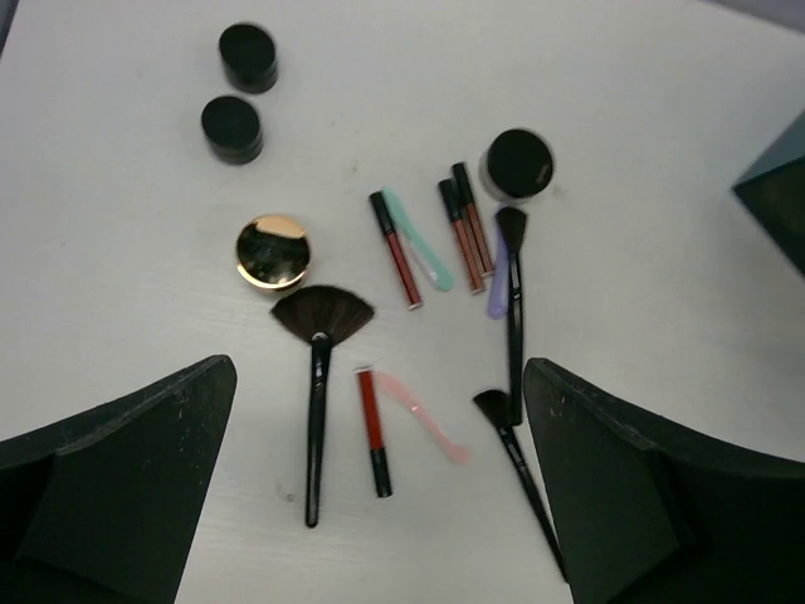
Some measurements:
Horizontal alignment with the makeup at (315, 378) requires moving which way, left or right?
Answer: Easy: left.
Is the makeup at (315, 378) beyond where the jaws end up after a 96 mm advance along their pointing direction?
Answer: Yes.
